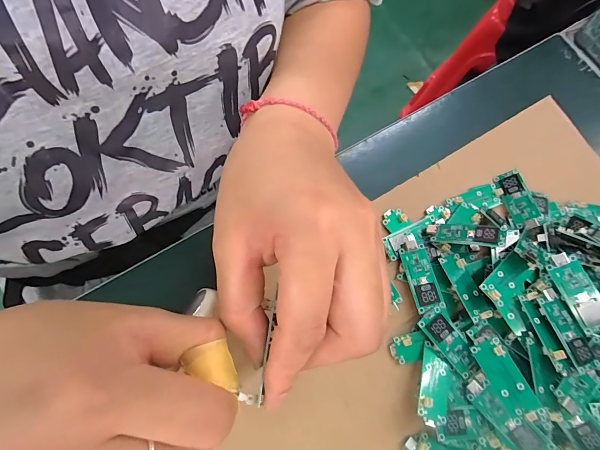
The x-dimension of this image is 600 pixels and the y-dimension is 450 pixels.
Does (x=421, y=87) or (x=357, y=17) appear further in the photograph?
(x=421, y=87)

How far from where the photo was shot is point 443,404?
0.212 metres

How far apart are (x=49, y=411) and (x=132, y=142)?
0.141m

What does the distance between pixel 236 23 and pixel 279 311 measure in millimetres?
148

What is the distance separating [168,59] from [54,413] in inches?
6.10

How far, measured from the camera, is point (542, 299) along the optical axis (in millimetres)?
217

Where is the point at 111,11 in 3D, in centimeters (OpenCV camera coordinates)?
(-7.8, -8.9, 15.4)

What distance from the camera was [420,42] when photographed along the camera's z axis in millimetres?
1218

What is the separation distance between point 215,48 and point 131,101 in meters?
0.050

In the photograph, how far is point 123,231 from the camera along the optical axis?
23.3cm

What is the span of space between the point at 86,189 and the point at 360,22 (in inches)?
8.99

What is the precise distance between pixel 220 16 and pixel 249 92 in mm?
44

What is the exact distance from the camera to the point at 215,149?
227 mm

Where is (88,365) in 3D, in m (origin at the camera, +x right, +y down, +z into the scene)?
(-0.061, 0.041, 0.102)

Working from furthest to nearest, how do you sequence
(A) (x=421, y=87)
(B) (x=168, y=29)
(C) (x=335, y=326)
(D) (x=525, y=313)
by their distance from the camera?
(A) (x=421, y=87), (D) (x=525, y=313), (B) (x=168, y=29), (C) (x=335, y=326)

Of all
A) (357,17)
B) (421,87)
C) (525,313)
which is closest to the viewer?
(525,313)

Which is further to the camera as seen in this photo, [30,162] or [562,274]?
[562,274]

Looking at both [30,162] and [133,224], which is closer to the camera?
[30,162]

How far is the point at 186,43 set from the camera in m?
0.177

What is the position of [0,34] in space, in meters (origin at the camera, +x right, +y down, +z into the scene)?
(-0.110, -0.069, 0.137)

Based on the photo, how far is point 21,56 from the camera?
14.3cm

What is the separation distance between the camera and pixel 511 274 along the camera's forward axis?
0.227 m

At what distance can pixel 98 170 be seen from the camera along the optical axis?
196 millimetres
